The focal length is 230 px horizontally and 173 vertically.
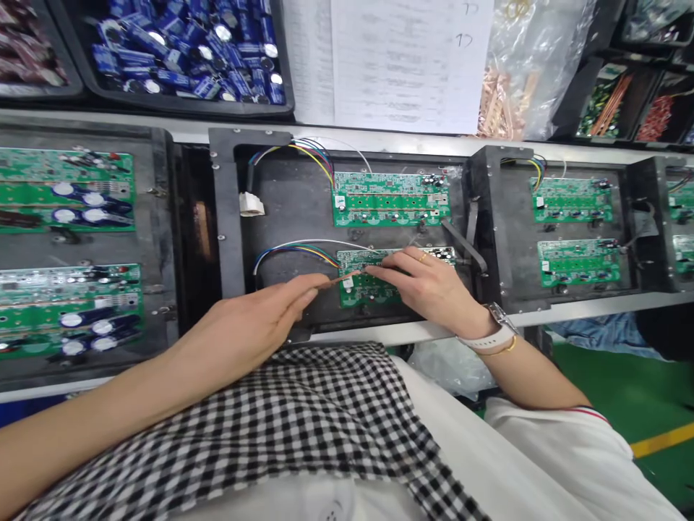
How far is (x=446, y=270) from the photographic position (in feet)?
0.73

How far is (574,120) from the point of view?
11.25 inches

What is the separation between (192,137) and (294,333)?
317mm

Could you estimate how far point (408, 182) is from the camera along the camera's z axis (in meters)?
0.30

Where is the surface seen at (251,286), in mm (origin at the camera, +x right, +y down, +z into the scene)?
(-107, 40, 285)

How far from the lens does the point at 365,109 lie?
0.31 m

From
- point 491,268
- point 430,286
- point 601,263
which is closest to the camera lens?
point 430,286

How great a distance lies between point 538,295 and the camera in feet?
1.00

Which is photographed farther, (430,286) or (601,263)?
(601,263)

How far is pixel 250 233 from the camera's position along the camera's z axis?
0.29 meters

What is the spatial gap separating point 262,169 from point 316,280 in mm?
201

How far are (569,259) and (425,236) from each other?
0.840ft

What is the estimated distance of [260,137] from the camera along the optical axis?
0.815ft

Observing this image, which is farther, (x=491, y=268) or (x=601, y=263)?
(x=601, y=263)

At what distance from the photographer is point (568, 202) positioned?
31.2cm

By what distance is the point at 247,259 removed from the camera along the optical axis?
0.957 ft

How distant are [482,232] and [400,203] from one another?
123mm

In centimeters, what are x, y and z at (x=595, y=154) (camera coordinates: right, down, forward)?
(41.3, -23.5, 31.0)

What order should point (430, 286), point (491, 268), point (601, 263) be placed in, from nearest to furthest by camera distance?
point (430, 286) → point (491, 268) → point (601, 263)

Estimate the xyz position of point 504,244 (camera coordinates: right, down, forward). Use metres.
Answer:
(0.199, -0.027, 0.257)

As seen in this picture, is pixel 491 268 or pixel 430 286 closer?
pixel 430 286

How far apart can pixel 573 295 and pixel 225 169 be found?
510 mm

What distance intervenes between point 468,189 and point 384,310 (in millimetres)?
250
